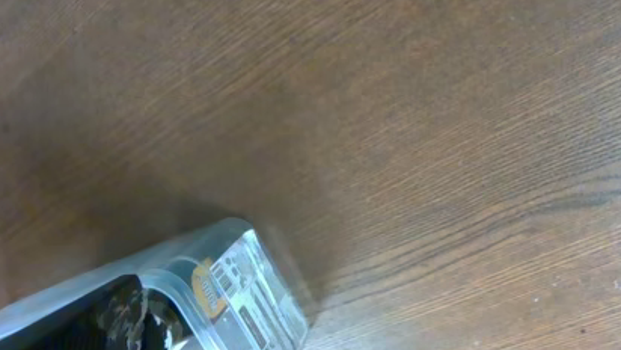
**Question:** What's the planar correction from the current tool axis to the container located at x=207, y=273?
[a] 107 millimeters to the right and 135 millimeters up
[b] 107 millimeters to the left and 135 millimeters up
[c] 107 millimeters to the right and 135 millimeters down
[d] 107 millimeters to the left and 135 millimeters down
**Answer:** [d]

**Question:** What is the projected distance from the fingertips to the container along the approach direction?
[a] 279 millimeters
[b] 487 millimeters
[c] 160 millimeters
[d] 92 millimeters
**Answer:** [c]

